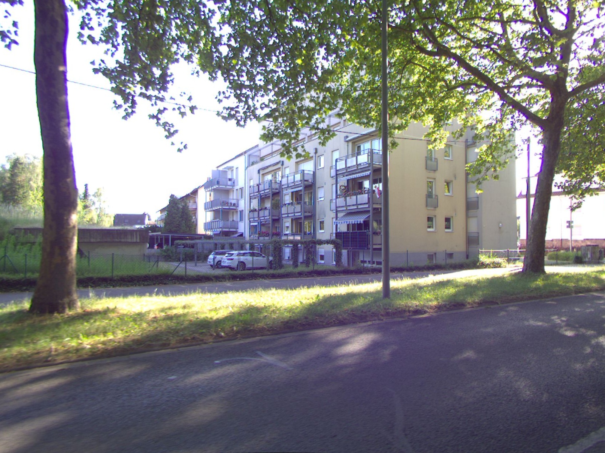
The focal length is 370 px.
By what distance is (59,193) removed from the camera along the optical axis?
224 inches

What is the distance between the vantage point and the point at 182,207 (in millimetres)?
60889

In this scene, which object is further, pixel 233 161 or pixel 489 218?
pixel 233 161

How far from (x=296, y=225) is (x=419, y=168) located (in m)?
13.4

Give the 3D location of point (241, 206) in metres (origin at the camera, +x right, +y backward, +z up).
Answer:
(-7.82, -47.57, 2.51)

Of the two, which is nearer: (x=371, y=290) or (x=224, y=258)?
(x=371, y=290)

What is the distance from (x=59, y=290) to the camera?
5.91 m

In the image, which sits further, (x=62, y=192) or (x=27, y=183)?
(x=27, y=183)

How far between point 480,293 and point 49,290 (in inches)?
355

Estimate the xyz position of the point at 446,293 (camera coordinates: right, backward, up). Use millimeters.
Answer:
(3341, -8833, -1498)

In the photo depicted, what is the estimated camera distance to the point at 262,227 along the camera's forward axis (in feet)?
134

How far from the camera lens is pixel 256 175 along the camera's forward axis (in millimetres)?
44029

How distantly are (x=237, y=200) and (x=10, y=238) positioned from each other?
116 ft

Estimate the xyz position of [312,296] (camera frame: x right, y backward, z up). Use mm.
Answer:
(208, -8293, -1497)

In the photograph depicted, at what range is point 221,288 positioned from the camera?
37.5 ft

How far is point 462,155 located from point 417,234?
323 inches

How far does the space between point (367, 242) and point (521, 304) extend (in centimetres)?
1725

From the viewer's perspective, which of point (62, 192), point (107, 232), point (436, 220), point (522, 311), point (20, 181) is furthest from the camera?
point (20, 181)

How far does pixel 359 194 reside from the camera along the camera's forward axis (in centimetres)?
2637

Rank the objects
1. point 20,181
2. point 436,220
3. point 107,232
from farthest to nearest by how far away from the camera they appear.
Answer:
point 20,181
point 436,220
point 107,232

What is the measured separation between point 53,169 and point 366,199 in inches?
865

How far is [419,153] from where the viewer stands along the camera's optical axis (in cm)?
2828

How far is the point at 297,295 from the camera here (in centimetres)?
865
